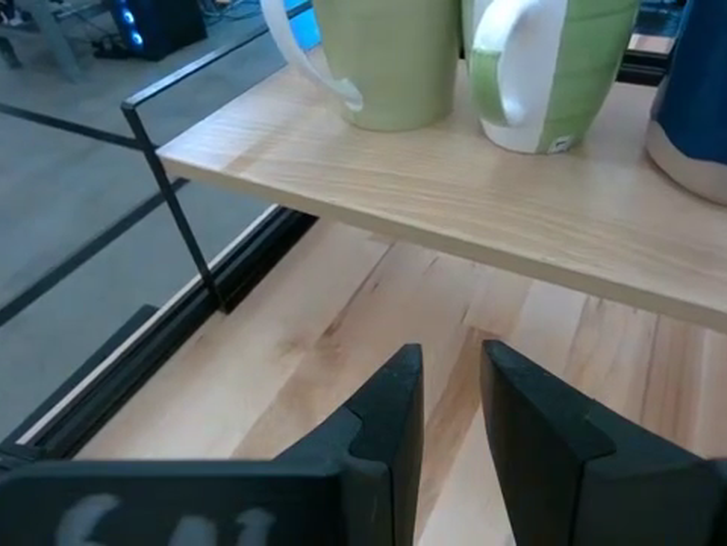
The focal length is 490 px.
**Say which is nearer to the lens: the spot at (296, 99) or the spot at (70, 258).
A. the spot at (296, 99)
B. the spot at (70, 258)**
A

**What's the range from the camera to the spot at (58, 404)?
A. 0.647 meters
B. 0.350 meters**
B

**Which one is closer up, the spot at (586, 228) or the spot at (168, 52)?
A. the spot at (168, 52)
B. the spot at (586, 228)**
B

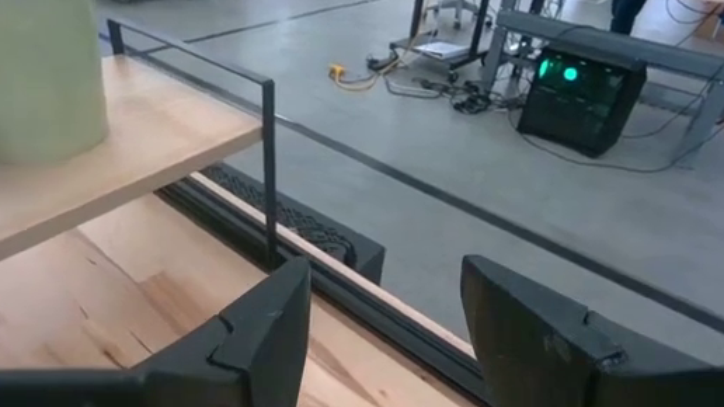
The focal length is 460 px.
**Say which is nearer to the lens: the spot at (358, 128) or the spot at (578, 226).
A. the spot at (578, 226)
B. the spot at (358, 128)**
A

**What's the range from the camera to the spot at (553, 25)?
A. 2.431 meters
B. 4.280 meters**
A

**Which one is closer up, the spot at (142, 76) or the spot at (365, 62)?
A. the spot at (365, 62)
B. the spot at (142, 76)**
B

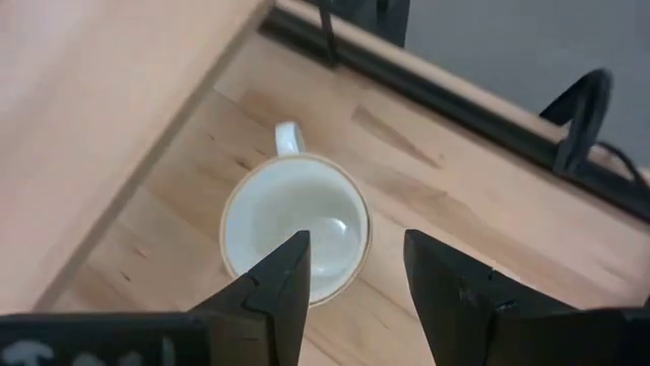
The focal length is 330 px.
**Say which is nearer to the lens: the spot at (447, 194) or the spot at (112, 46).
A. the spot at (447, 194)
B. the spot at (112, 46)**
B

**What's the range from the camera to the spot at (135, 218)?
A. 0.346 meters
B. 0.160 meters
C. 0.751 meters**
A

**Which one is closer up, the spot at (218, 67) or the spot at (570, 191)?
A. the spot at (218, 67)
B. the spot at (570, 191)**
A

